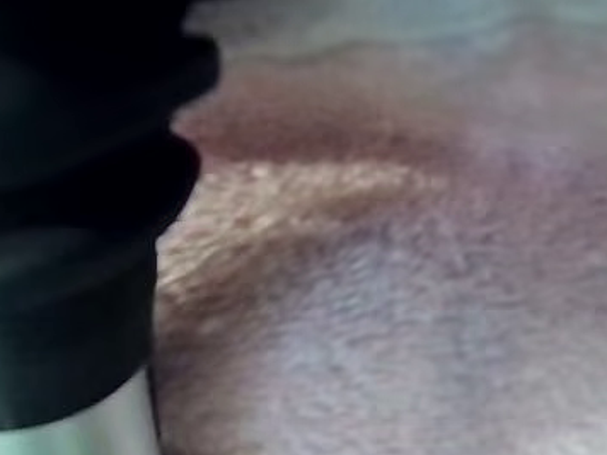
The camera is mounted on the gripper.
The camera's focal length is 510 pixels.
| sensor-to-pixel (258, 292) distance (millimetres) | 96 |
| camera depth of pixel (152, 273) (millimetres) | 65 |
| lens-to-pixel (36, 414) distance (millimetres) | 60 |
